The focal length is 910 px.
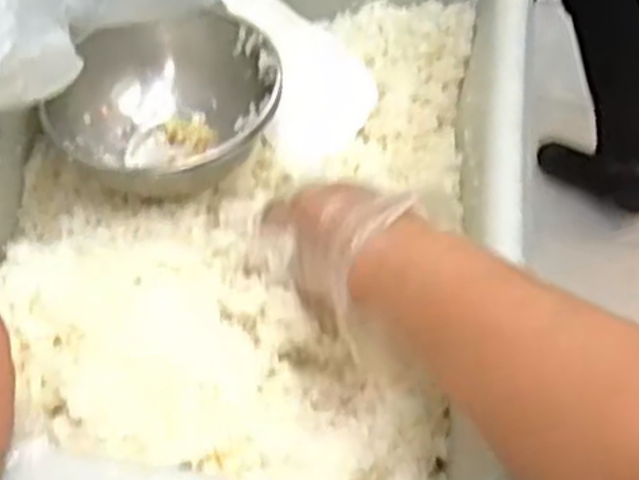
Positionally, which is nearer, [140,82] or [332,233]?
[332,233]

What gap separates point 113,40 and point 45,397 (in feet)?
0.887

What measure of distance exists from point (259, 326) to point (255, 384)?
40 mm

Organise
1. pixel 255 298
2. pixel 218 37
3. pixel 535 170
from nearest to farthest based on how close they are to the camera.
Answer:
pixel 255 298
pixel 218 37
pixel 535 170

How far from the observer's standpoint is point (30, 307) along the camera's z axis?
1.840 ft

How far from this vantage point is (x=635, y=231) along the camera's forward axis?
1578mm

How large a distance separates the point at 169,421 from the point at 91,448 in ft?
0.155

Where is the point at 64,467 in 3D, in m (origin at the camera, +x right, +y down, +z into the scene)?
(-0.125, 0.111, 0.444)

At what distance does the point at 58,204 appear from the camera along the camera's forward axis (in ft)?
2.150

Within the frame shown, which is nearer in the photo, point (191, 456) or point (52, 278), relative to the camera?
point (191, 456)

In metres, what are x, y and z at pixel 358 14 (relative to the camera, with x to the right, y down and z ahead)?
(0.032, -0.191, 0.769)

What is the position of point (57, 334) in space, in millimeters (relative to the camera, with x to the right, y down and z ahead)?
(-162, 58, 555)

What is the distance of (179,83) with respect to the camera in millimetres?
687

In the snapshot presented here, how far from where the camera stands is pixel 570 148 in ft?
5.217

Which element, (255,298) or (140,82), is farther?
(140,82)

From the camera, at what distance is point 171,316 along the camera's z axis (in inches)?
22.44

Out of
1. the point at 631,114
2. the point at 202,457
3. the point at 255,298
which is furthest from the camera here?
the point at 631,114

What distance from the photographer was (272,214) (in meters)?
0.570

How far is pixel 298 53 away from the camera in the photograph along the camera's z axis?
70.9 centimetres

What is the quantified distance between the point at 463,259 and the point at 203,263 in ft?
0.658

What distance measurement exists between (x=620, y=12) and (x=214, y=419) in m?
1.084

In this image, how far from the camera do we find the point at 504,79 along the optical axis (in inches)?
23.16

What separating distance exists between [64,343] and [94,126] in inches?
7.20
